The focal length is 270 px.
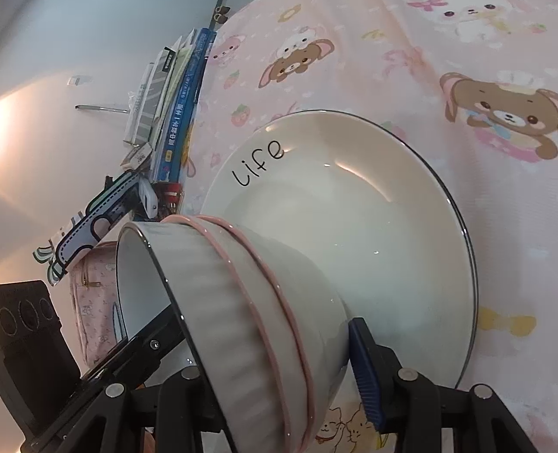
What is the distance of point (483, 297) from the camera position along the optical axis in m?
0.09

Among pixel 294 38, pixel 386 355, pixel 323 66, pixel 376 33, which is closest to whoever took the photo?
pixel 386 355

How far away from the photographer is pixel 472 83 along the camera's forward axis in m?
0.10

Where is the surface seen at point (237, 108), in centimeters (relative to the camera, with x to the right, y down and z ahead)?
(-4.7, -13.3, 27.7)

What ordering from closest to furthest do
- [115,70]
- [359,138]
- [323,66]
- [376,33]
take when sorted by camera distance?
[359,138], [376,33], [323,66], [115,70]

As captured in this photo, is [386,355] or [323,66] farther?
[323,66]

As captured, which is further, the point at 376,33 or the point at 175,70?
the point at 175,70

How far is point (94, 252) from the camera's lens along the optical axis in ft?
1.30

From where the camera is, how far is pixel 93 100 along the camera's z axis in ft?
5.36

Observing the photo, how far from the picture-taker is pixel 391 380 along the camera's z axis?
67 mm

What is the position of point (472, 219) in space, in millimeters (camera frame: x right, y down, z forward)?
(90, -6, 101)

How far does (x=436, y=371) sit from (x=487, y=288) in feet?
0.15

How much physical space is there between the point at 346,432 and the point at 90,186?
2224 mm

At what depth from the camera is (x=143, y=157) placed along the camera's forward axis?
15.14 inches

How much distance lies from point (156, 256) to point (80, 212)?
45.1 cm

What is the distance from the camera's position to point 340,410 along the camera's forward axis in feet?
0.39

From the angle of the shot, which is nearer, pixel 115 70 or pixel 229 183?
pixel 229 183

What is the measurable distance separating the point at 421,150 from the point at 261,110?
16.8cm

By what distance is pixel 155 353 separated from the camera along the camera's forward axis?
10.8 cm

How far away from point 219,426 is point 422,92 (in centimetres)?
18.4

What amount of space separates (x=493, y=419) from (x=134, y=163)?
47.3cm

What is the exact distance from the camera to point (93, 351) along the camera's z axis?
0.37m

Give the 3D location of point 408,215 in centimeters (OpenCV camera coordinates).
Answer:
(5.7, -0.6, 10.8)
